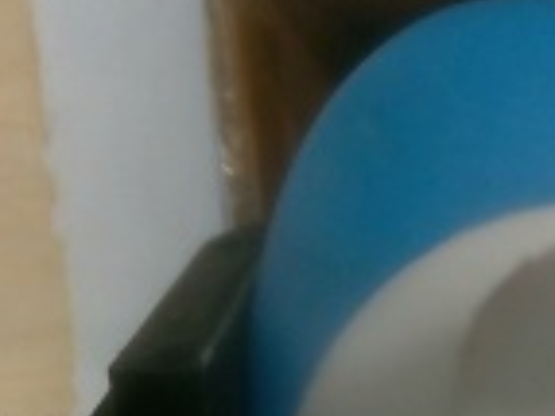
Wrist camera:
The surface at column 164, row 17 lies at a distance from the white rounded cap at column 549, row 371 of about 285 millimeters.
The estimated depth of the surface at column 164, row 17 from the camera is 324 millimeters.
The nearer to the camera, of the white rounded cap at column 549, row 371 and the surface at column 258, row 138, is the white rounded cap at column 549, row 371.
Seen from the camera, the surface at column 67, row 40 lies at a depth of 336 millimeters.
